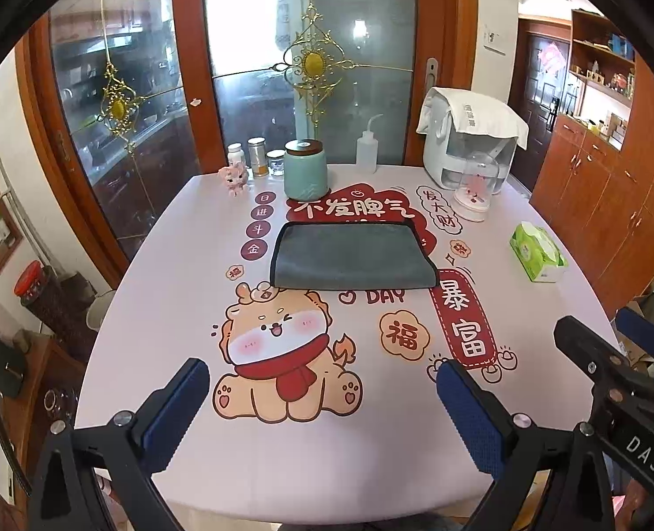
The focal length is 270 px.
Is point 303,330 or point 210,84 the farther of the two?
point 210,84

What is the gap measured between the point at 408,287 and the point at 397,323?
0.246 feet

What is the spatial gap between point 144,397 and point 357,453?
329 mm

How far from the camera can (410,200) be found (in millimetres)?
684

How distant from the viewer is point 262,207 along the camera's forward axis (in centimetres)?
65.9

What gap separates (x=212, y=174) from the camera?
817 millimetres

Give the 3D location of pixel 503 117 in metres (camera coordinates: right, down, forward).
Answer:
(0.483, -0.415, 0.546)

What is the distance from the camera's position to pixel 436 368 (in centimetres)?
36.1

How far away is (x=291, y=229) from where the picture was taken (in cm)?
57.4

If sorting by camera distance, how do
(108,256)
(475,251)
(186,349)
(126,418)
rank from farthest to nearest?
(108,256) > (475,251) > (186,349) > (126,418)

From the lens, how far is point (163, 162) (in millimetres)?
837

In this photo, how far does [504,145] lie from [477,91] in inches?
8.70

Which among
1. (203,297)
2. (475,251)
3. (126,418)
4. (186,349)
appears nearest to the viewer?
(126,418)

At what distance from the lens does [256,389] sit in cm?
34.1

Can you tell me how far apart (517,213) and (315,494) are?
862 millimetres

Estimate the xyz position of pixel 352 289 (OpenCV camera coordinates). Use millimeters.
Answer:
(44, 42, 463)

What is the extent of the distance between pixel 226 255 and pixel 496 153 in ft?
2.53

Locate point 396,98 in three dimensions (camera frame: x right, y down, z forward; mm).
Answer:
(220, -528, 717)

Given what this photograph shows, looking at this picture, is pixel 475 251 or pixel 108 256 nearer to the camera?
pixel 475 251

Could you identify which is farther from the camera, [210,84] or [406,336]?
[210,84]

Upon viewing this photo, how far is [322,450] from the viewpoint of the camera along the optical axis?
0.927ft

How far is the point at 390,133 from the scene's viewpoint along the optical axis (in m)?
0.81

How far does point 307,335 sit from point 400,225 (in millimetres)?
327
